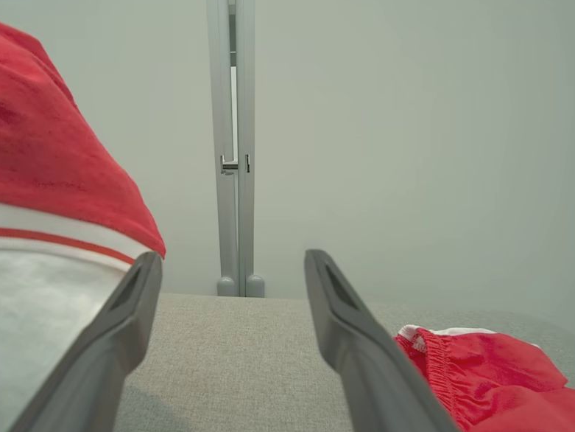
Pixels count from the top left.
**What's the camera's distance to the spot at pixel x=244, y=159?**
26.8 inches

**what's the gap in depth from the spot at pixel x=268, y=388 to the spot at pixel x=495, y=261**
17.6 inches

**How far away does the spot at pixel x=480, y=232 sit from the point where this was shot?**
29.0 inches

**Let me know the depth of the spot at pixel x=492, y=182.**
27.8 inches

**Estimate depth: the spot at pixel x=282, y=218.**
28.2 inches

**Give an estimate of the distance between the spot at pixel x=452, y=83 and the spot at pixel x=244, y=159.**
14.3 inches

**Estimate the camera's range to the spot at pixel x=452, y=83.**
25.7 inches

